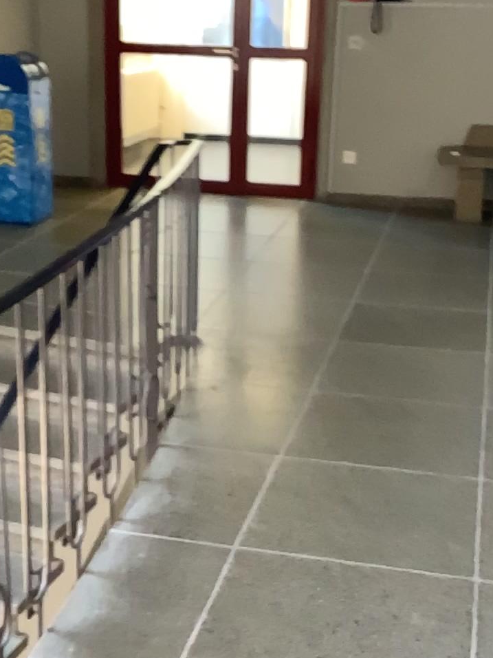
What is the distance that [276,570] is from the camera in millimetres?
3101

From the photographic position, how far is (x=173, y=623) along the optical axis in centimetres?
284

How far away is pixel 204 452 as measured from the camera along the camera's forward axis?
3.87 meters

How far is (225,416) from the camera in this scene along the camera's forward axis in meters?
4.20

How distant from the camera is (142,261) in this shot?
402 cm

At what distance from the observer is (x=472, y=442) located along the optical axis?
400cm

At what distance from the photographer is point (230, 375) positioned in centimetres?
466

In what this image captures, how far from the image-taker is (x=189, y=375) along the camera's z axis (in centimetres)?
466
